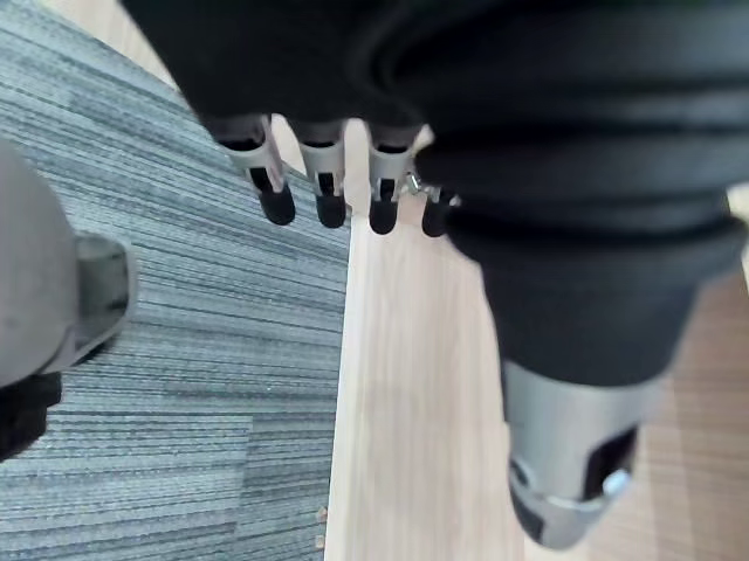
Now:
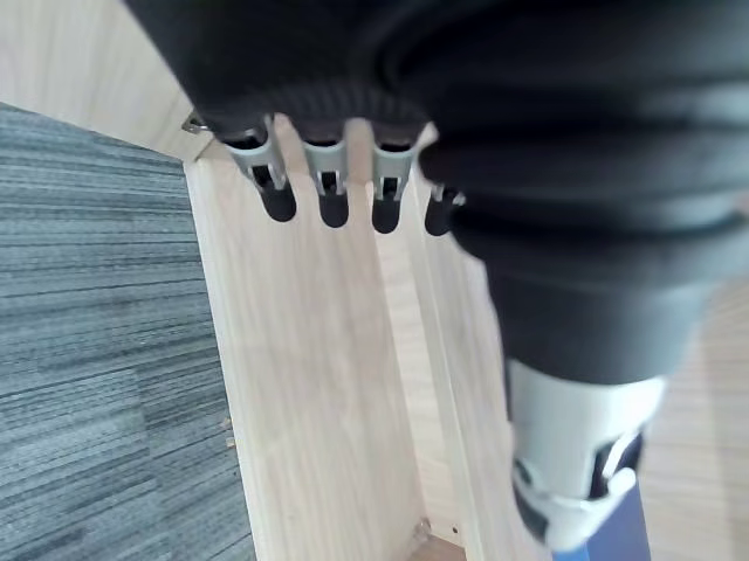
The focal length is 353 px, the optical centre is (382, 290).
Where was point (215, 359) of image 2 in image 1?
[330, 427]
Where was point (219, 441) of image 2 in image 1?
[308, 536]
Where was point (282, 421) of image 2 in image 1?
[391, 535]
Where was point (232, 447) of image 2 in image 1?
[320, 549]
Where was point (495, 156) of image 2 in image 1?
on the gripper
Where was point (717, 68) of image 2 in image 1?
on the gripper
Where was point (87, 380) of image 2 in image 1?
[203, 418]
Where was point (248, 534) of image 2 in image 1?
out of view
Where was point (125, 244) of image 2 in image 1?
[283, 280]
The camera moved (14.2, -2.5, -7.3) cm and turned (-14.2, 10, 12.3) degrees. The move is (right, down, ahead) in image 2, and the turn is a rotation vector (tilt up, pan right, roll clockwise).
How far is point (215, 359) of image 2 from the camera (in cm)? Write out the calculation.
In image 1: (330, 427)
Lens distortion: small
Without the rotation = (330, 427) rotated by (14.2, -10, -12.3) degrees = (291, 351)
Parallax in x = 291 - 215 = 76 px
Pixels from centre = 291 - 382 = -91 px
Depth = (focal length × move right - pixels from centre × move ahead) / parallax = (353 × 14.2 - (-91) × (-7.3)) / 76 = (5012.6 - 664.3) / 76 = 4348.3 / 76 = 57.2 cm
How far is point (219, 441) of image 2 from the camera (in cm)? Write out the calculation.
In image 1: (308, 536)
Lens distortion: small
Without the rotation = (308, 536) rotated by (14.2, -10, -12.3) degrees = (297, 445)
Parallax in x = 297 - 219 = 78 px
Pixels from centre = 297 - 382 = -85 px
Depth = (focal length × move right - pixels from centre × move ahead) / parallax = (353 × 14.2 - (-85) × (-7.3)) / 78 = (5012.6 - 620.5) / 78 = 4392.1 / 78 = 56.3 cm
